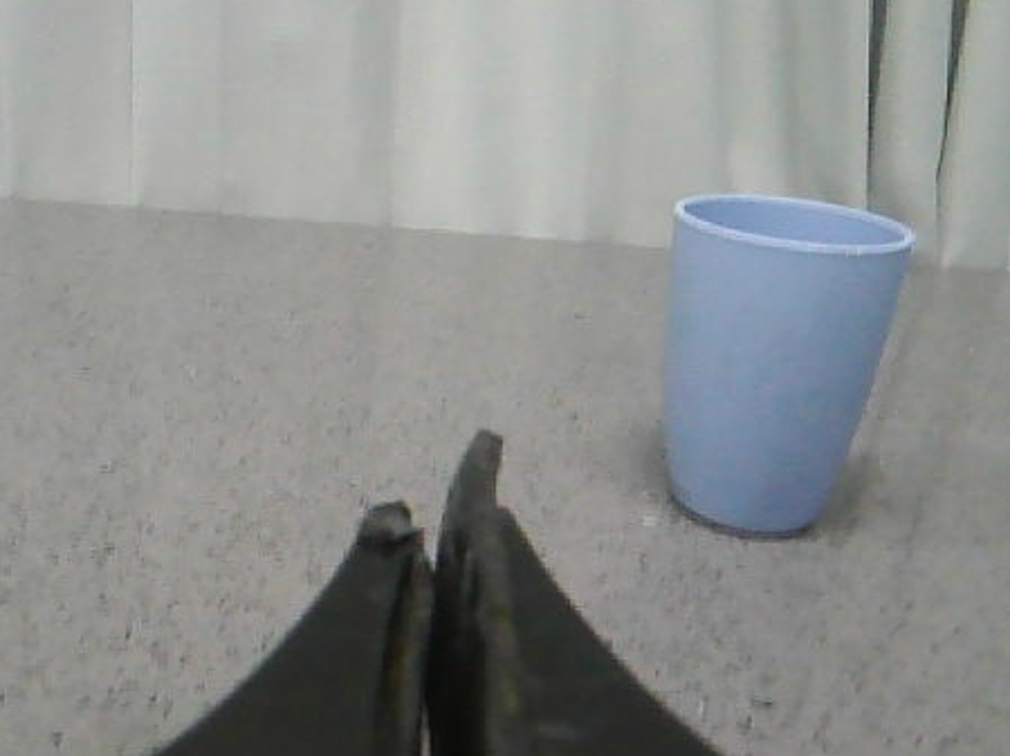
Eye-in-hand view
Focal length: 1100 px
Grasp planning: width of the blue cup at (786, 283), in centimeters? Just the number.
6.7
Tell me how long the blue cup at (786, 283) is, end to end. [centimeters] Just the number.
12.3
